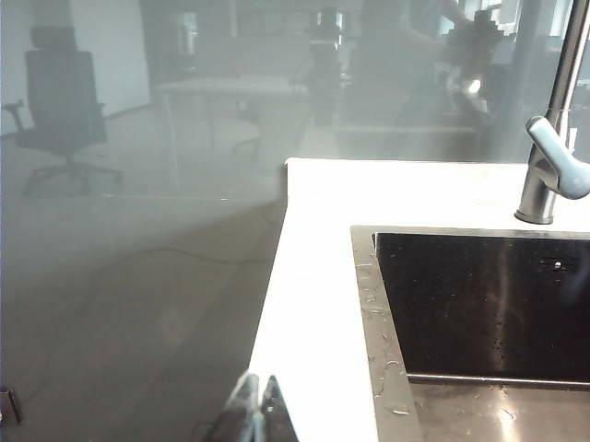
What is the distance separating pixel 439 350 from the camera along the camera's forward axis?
0.526m

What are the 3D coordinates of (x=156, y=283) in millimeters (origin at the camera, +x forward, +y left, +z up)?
(698, 244, -102)

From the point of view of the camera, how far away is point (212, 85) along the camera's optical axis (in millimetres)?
584

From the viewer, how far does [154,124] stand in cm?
60.3

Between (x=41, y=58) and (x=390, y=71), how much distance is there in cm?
47.6

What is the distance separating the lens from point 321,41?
56.3 cm

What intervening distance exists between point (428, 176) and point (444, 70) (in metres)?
0.146

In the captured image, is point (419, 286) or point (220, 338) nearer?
point (419, 286)

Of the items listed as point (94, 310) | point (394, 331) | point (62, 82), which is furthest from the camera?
point (94, 310)

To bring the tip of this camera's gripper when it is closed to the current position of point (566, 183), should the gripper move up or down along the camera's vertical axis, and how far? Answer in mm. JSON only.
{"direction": "up", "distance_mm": 81}

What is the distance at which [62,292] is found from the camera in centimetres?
70.6

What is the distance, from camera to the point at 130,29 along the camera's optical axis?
557 mm

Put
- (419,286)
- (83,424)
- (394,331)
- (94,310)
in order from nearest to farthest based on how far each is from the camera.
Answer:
(394,331) < (419,286) < (94,310) < (83,424)

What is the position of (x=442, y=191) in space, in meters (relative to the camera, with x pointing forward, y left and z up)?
(0.617, -0.205, 0.046)

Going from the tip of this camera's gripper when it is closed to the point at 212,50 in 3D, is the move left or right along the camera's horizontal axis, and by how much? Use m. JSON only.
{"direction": "left", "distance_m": 0.113}

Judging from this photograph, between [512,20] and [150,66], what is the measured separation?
1.590 feet

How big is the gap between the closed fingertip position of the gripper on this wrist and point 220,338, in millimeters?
679

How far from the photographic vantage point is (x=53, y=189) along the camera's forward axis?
639 mm

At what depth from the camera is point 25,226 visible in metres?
0.662

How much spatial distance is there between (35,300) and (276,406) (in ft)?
2.554

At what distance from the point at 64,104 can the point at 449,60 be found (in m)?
0.536

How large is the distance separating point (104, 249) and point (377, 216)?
440mm

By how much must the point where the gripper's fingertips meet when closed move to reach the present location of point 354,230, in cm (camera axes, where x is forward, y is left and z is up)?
(39.1, -6.9, 2.8)

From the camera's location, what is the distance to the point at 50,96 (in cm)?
58.8

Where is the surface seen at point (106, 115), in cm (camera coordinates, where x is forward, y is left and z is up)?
(59.8, 27.9, 15.2)

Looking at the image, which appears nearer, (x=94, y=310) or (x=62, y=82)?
(x=62, y=82)

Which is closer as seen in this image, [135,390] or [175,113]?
[175,113]
